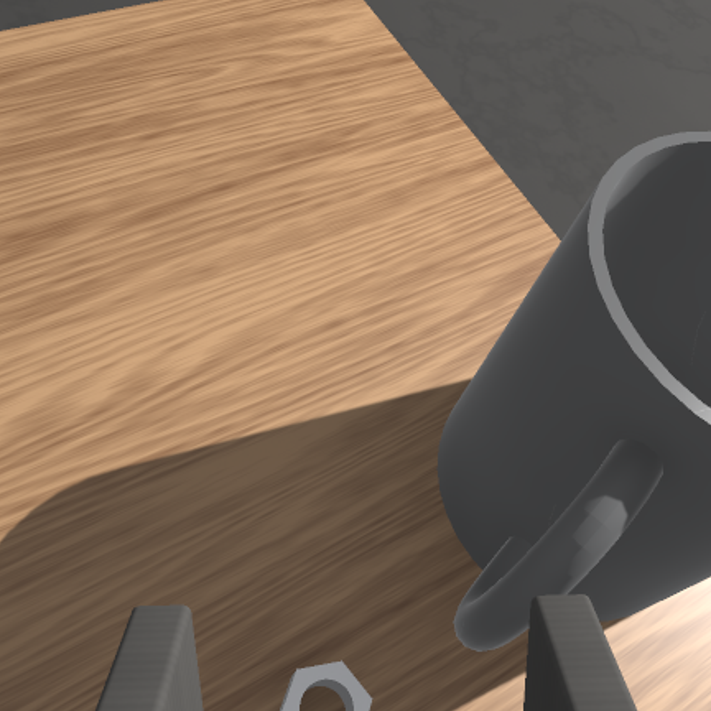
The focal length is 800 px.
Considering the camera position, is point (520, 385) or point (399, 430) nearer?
point (520, 385)

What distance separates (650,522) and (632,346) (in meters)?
0.04

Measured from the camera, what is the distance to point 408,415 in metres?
0.24

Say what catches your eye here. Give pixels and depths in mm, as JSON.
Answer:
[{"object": "mug", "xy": [598, 390], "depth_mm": 150}]

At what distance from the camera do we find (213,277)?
0.833ft

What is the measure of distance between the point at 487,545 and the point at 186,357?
0.10 meters

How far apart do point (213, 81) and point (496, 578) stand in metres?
0.21

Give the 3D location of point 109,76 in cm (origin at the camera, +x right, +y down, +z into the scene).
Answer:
(-9.0, -10.2, 29.0)

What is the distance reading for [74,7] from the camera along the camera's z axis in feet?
1.00

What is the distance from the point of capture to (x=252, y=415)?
0.762 feet

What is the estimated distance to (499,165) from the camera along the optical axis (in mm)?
305

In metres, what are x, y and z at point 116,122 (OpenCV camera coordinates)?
(-0.084, -0.082, 0.279)

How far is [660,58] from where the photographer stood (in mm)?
361

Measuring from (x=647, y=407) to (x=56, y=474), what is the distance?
0.495 ft

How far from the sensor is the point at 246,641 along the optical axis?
20.1 cm

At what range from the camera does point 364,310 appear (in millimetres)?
259
